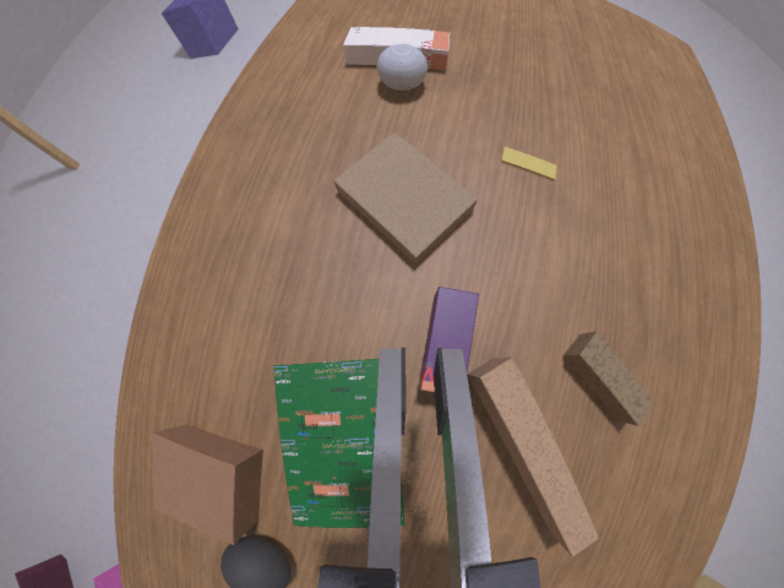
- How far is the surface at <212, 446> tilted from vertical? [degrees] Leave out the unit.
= 0
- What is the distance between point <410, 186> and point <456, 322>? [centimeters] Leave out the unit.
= 13.1
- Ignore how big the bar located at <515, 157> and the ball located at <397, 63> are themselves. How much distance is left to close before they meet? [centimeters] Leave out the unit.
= 11.7
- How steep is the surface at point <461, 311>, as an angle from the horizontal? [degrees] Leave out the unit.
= 0
